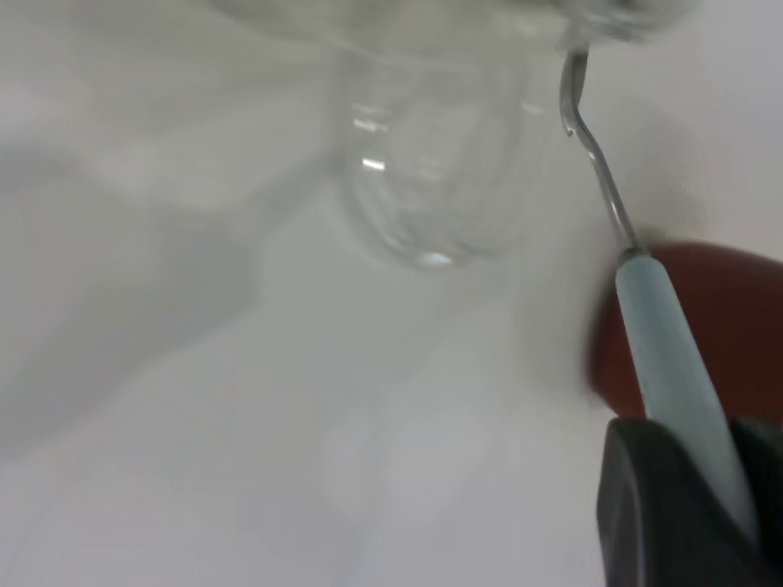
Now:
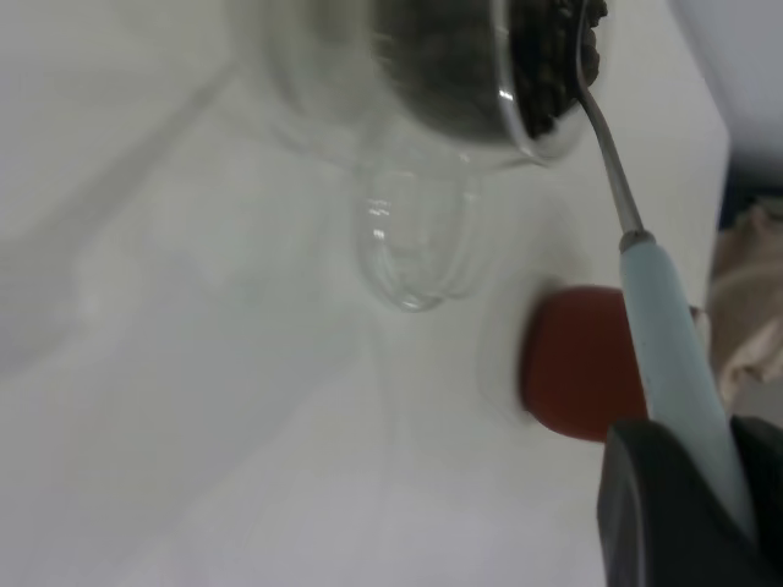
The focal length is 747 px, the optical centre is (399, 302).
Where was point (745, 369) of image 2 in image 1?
out of view
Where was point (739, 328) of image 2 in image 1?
out of view
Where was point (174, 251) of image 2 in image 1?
out of view
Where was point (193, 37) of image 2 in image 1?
out of view
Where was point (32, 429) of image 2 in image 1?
out of view
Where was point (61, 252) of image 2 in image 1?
out of view
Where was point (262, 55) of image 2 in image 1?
out of view
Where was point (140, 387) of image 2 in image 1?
out of view
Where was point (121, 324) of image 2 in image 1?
out of view
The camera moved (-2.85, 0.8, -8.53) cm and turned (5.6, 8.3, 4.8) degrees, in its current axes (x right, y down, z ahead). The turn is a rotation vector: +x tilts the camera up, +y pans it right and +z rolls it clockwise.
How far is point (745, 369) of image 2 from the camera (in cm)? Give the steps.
Same point in image 1: out of view, so can't triangulate
Depth by eye ≈ 105.9 cm
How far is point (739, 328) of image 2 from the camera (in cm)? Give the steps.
Same point in image 1: out of view, so can't triangulate
Depth by eye ≈ 104.2 cm
